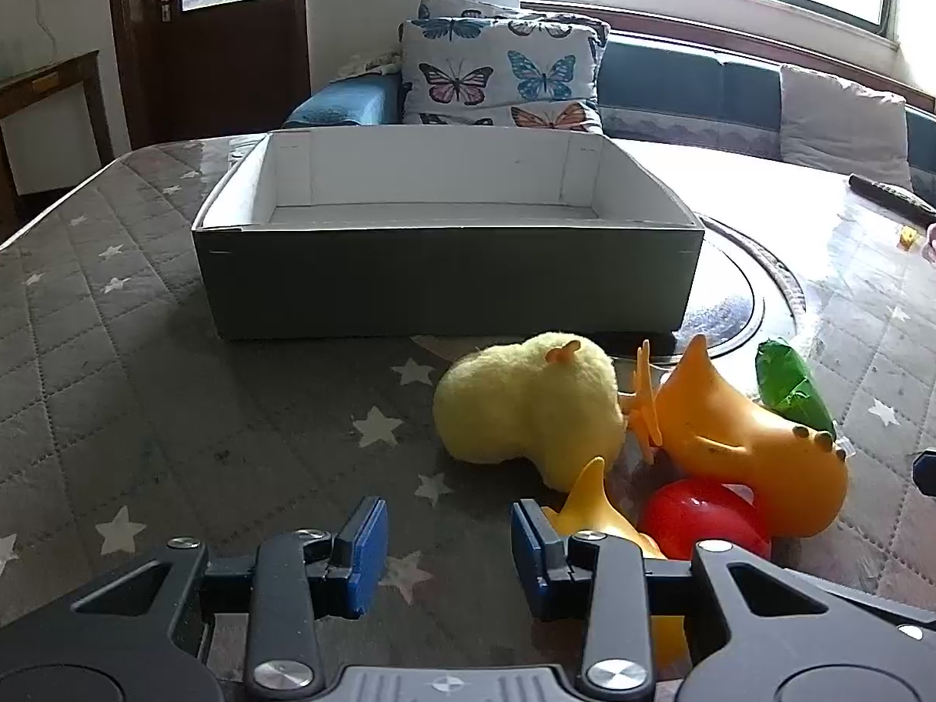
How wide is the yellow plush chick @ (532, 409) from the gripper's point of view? ~5.4 centimeters.
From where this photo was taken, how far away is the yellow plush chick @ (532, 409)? ~22.0 centimeters.
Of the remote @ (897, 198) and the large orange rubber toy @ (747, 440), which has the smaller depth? The large orange rubber toy.
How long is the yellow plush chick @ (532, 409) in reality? ~7.7 centimeters.
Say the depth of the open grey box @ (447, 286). ~29.4 centimeters.
